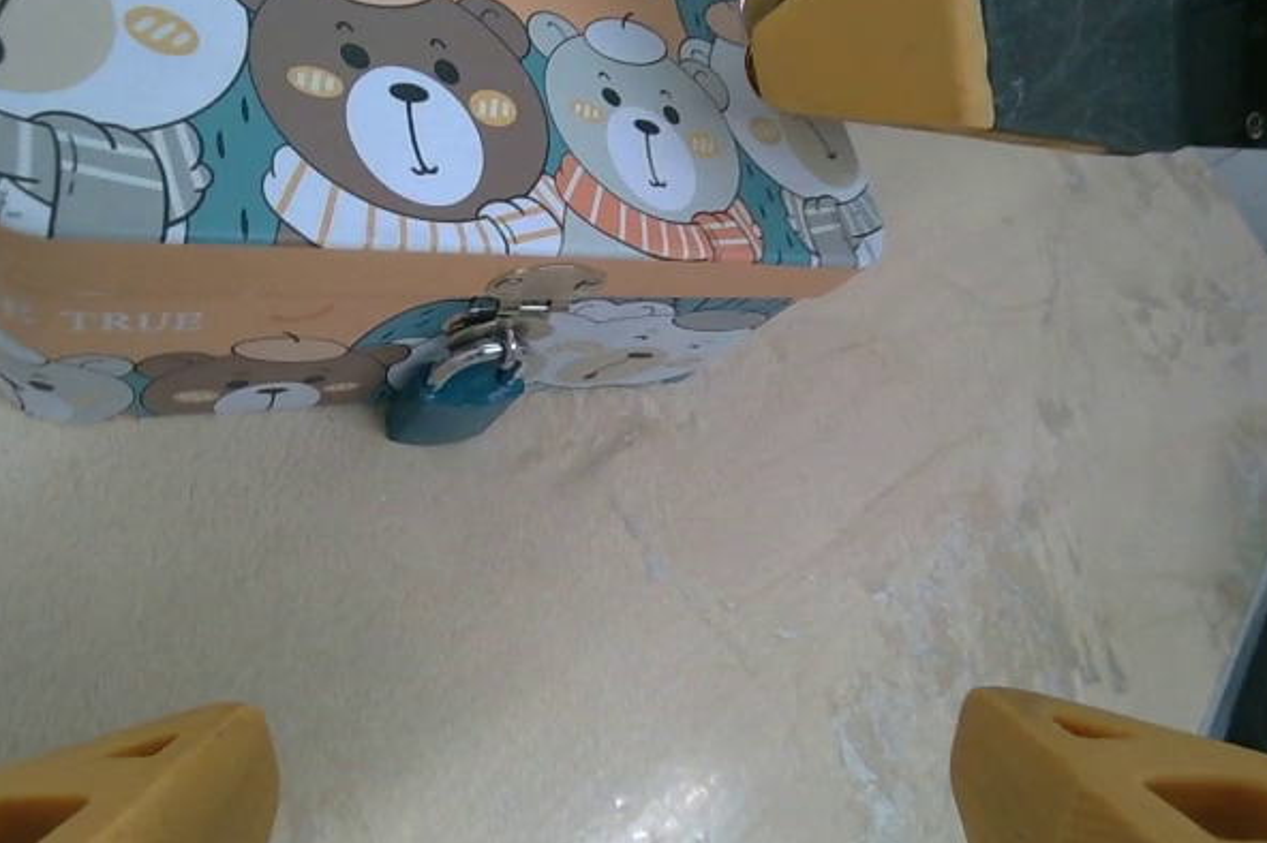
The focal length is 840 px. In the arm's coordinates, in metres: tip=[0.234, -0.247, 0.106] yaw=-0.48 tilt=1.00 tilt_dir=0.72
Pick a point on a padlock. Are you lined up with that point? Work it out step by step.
Padlock: at (454, 394)
Spot straight below the gripper: (379, 768)
Error right in the image ≈ -0.001 m
Error up in the image ≈ 0.073 m
Image right, in the arm's axes = (cos(yaw), sin(yaw)) = (cos(-0.48), sin(-0.48)) = (0.887, -0.462)
Image up, in the arm's axes = (-sin(yaw), cos(yaw)) = (0.462, 0.887)
Move = error right × image right + error up × image up = -0.001 × (0.887, -0.462) + 0.073 × (0.462, 0.887) = (0.033, 0.065) m
New position = tip + move = (0.234, -0.247) + (0.033, 0.065) = (0.267, -0.182) m
Distance to move = √(0.033² + 0.065²) = 0.073 m
Lined up (within 0.02 m)? 0.073 ≥ 0.02, so no
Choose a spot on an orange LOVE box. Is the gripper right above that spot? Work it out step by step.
Orange LOVE box: at (416, 112)
Spot straight below the gripper: (379, 768)
Error right in the image ≈ -0.027 m (measured parallel to the ground, though from here the point appears right of the landing spot)
Error up in the image ≈ 0.094 m
Image right, in the arm's axes = (cos(yaw), sin(yaw)) = (cos(-0.48), sin(-0.48)) = (0.887, -0.462)
Image up, in the arm's axes = (-sin(yaw), cos(yaw)) = (0.462, 0.887)
Move = error right × image right + error up × image up = -0.027 × (0.887, -0.462) + 0.094 × (0.462, 0.887) = (0.019, 0.096) m
New position = tip + move = (0.234, -0.247) + (0.019, 0.096) = (0.253, -0.151) m
Distance to move = √(0.019² + 0.096²) = 0.098 m
Lined up (within 0.02 m)? 0.098 ≥ 0.02, so no
